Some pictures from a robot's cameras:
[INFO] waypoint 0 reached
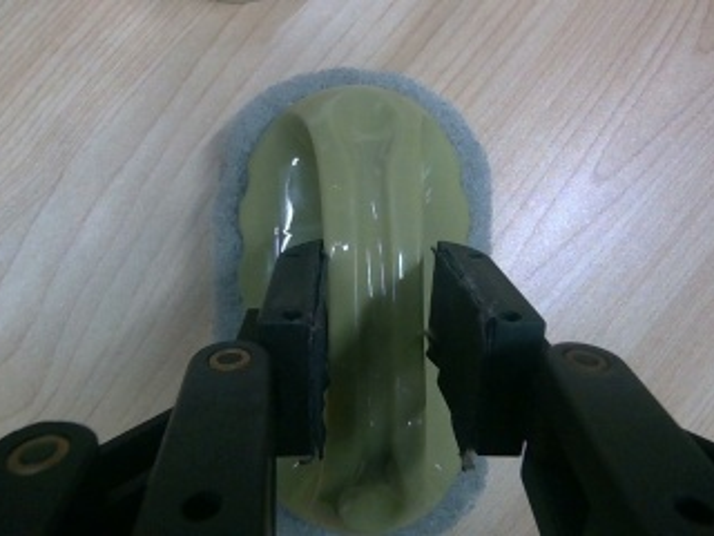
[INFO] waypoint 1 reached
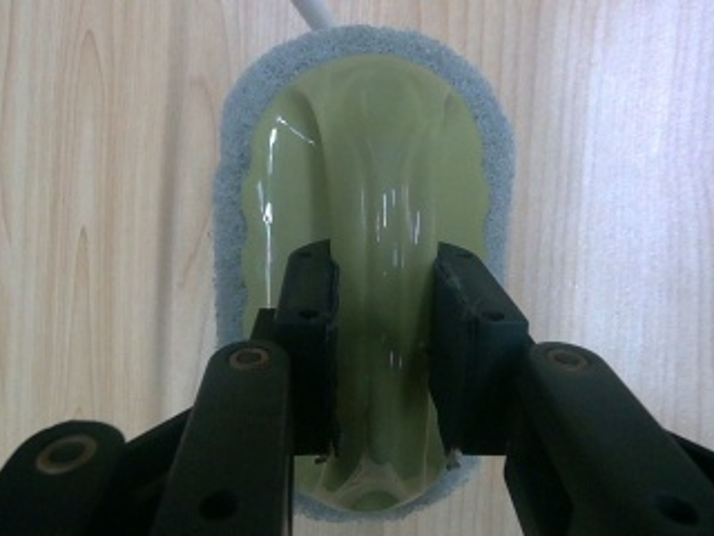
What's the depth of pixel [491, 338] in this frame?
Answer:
7.7 centimetres.
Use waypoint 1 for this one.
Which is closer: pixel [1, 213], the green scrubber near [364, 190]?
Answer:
The green scrubber near [364, 190].
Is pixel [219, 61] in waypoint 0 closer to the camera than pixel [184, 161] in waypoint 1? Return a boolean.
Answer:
True
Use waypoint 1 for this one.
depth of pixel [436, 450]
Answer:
10.1 centimetres.
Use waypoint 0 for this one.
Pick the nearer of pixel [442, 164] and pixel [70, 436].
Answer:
Pixel [70, 436].
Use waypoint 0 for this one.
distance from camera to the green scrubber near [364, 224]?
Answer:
9.8 centimetres.
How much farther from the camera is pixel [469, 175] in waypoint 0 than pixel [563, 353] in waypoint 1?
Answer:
8.7 centimetres.
